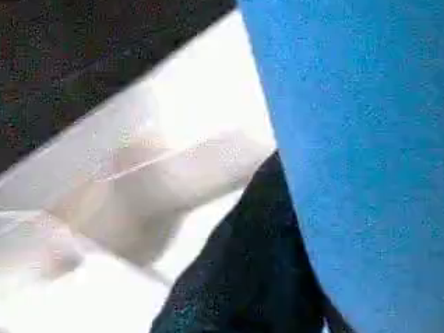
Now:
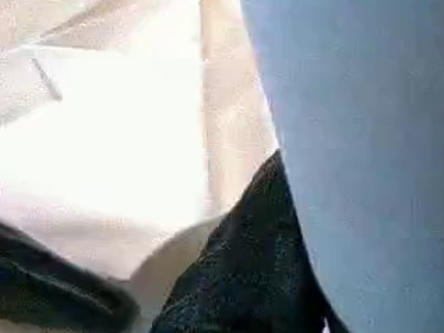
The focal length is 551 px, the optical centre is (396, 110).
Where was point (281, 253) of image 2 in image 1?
on the gripper
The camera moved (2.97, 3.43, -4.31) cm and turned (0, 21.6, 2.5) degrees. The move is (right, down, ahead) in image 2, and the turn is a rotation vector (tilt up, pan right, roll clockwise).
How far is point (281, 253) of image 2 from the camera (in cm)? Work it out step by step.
Match in image 1: it moves with the camera, so can't triangulate
Depth ≈ 7.3 cm
